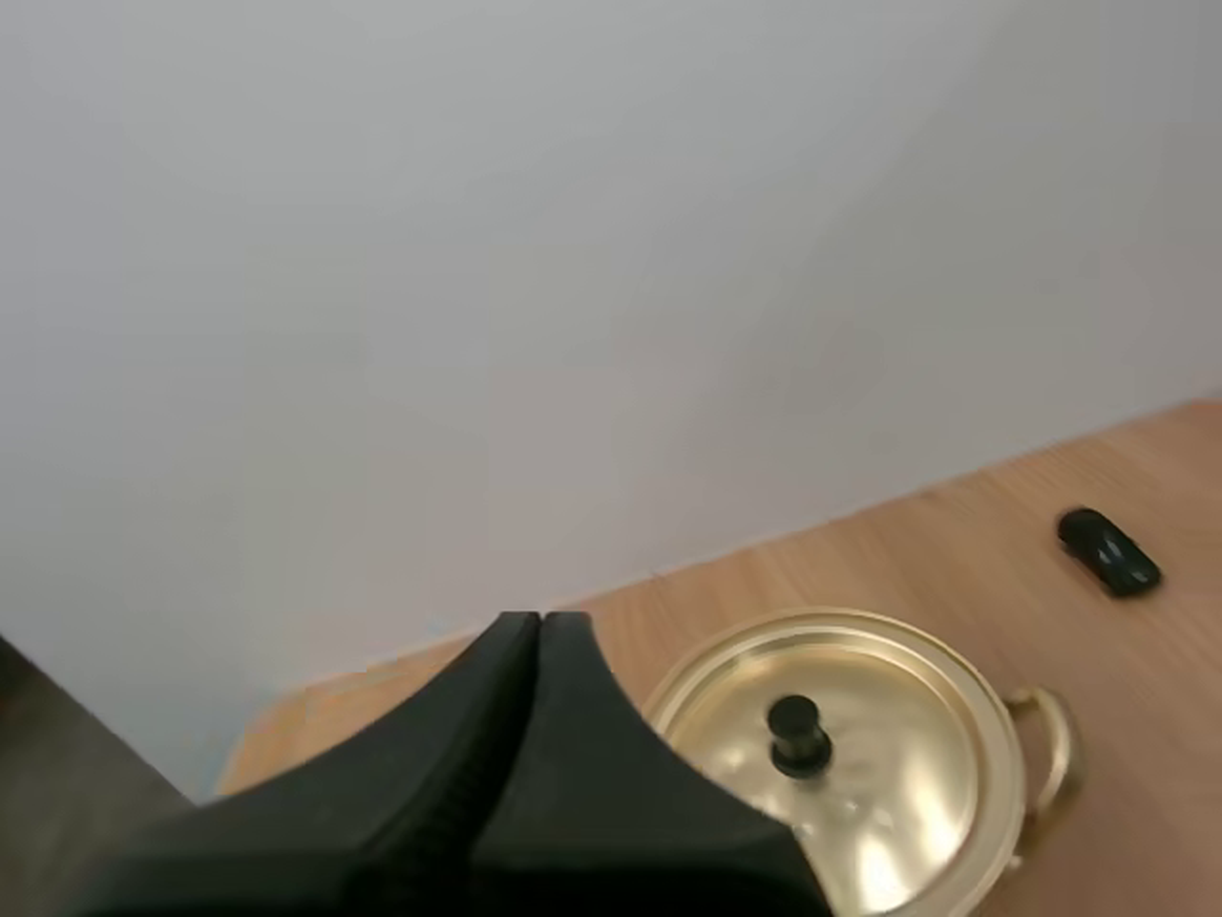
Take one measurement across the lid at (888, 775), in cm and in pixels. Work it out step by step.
True size ≈ 15.4 cm
Edge pixels: (744, 629), (994, 882)
Size in pixels = sqrt((994 - 744)^2 + (882 - 629)^2) = 356 px
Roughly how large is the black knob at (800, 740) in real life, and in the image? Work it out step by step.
True size ≈ 3.3 cm
Edge pixels: (795, 697), (805, 778)
Size in pixels = sqrt((805 - 795)^2 + (778 - 697)^2) = 82 px
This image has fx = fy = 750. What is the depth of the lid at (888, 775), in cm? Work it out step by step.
Distance = focal length * true size / size in pixels = 750 * 15.4 / 356 = 32.4 cm
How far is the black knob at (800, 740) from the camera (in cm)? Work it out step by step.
Distance = focal length * true size / size in pixels = 750 * 3.3 / 82 = 30.2 cm
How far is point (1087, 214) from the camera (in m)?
0.464
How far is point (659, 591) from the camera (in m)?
0.552
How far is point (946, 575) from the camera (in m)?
0.476
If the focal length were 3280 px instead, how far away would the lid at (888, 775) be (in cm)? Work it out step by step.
Distance = focal length * true size / size in pixels = 3280 * 15.4 / 356 = 141.9 cm
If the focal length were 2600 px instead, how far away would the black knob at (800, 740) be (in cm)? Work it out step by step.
Distance = focal length * true size / size in pixels = 2600 * 3.3 / 82 = 104.6 cm
